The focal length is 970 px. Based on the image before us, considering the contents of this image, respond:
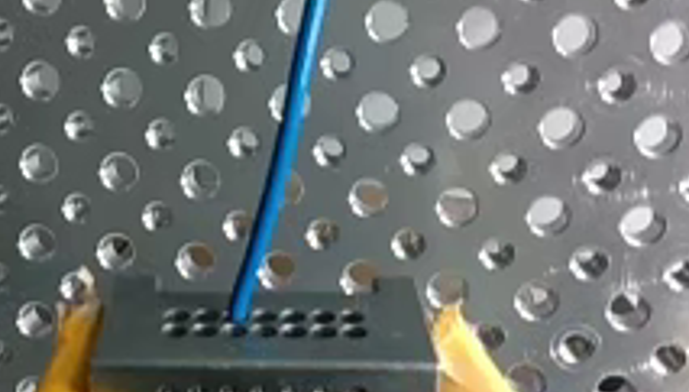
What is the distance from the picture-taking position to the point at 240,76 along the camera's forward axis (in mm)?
223

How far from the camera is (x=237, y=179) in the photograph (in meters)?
0.228

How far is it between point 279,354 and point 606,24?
132 millimetres

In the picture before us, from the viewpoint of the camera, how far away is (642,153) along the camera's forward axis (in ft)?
0.728

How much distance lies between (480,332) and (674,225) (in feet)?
0.162

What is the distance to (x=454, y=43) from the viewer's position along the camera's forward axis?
0.219m

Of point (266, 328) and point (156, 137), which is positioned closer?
point (266, 328)

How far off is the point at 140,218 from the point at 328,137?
49mm

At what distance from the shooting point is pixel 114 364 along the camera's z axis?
11.2 centimetres

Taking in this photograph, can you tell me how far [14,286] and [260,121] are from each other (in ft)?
0.248

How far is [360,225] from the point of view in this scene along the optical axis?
9.00 inches

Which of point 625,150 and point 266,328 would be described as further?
point 625,150

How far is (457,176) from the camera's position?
22.5cm

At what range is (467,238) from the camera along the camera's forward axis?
228 millimetres

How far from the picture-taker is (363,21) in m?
0.219

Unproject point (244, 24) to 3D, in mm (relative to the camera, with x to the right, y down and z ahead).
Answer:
(-23, -39, 220)

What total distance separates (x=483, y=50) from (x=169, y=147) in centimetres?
7.5

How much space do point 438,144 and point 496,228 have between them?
0.024 meters

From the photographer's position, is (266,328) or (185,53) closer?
(266,328)

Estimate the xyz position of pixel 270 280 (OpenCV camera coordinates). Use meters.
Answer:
(-0.018, 0.020, 0.233)

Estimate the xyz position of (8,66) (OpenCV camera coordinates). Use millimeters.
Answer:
(-80, -31, 225)
